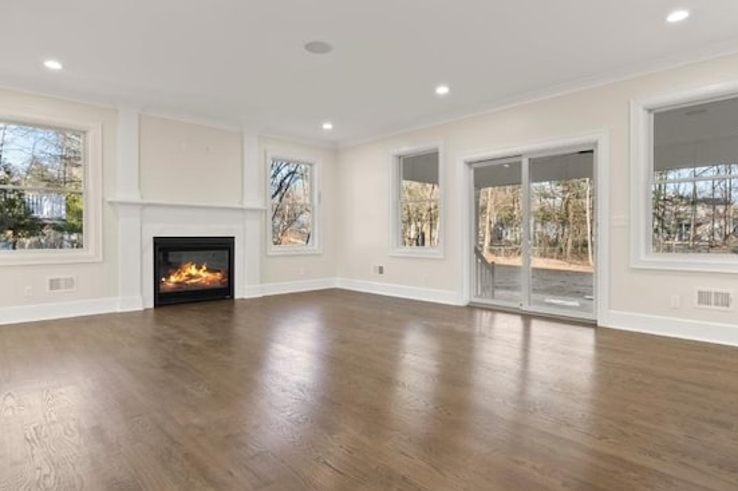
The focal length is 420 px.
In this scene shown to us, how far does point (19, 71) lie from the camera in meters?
4.64

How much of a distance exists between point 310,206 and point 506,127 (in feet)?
13.0

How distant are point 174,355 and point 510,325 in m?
3.54

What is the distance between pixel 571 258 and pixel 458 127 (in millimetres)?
2525

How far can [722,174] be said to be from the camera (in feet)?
13.4

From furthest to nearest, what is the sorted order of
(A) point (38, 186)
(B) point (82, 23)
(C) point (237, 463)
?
(A) point (38, 186) > (B) point (82, 23) > (C) point (237, 463)

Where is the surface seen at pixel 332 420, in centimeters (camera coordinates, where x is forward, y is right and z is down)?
(240, -20, 100)

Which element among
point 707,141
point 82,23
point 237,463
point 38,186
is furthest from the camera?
point 38,186

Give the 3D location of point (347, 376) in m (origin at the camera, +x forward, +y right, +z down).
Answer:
(3.13, -0.16, 0.98)

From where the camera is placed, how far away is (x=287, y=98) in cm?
551

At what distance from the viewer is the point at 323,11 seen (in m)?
3.33

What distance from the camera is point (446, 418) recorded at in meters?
2.42

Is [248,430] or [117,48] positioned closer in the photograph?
[248,430]

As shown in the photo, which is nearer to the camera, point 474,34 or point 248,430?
point 248,430

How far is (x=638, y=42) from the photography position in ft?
12.6

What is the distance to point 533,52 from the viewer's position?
4.10 metres

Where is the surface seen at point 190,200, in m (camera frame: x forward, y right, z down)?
(6.44, -2.74, -0.70)

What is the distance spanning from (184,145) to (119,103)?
3.20 feet

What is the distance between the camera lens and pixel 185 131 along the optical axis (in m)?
6.36

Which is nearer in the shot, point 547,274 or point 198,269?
point 547,274

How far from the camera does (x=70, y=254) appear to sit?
544 centimetres

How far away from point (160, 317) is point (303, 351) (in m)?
2.59

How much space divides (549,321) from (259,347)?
3387mm
